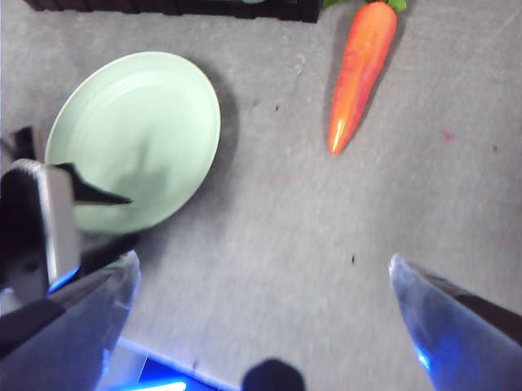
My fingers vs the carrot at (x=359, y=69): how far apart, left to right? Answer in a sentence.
Relative to the jaws, the side-to-side position of the carrot at (x=359, y=69) is 8.2 centimeters right.
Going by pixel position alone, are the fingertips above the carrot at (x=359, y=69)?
No.
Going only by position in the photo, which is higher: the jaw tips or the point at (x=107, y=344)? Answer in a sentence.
In the photo, the jaw tips appear higher than the point at (x=107, y=344).
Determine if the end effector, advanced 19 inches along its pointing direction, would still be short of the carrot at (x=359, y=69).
No
